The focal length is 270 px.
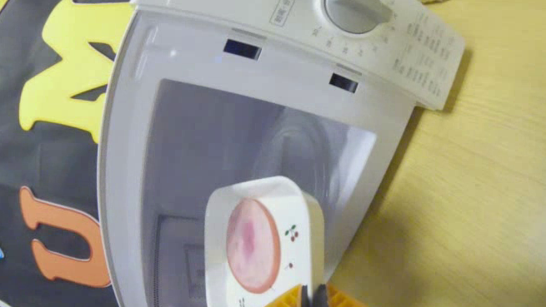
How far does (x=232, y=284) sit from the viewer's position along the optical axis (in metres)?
0.213

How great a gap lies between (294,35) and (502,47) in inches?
7.35

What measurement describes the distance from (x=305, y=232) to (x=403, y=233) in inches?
5.50

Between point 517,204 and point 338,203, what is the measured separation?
0.165 meters

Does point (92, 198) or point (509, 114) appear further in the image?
point (92, 198)

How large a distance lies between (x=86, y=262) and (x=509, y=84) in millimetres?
840

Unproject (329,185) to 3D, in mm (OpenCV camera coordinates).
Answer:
(59, 37, 275)

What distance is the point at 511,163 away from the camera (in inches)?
5.51

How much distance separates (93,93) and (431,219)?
0.619 metres

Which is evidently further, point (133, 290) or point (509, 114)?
point (133, 290)

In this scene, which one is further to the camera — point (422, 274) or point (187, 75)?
point (422, 274)

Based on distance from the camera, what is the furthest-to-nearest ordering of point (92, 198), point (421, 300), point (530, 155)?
1. point (92, 198)
2. point (421, 300)
3. point (530, 155)

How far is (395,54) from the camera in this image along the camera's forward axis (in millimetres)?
156

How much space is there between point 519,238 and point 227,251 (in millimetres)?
242

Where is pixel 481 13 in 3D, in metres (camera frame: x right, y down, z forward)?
(0.195, -0.169, 0.168)

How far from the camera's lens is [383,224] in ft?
0.821

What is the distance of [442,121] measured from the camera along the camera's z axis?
0.684ft

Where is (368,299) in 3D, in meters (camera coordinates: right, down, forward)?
(0.101, 0.178, 0.236)

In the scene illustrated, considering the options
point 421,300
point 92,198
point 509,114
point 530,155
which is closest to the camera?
point 530,155

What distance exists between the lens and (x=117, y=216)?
0.169 meters

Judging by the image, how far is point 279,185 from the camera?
0.546ft

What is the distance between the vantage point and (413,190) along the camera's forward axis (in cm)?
22.5

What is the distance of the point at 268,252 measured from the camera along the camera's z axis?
6.78 inches
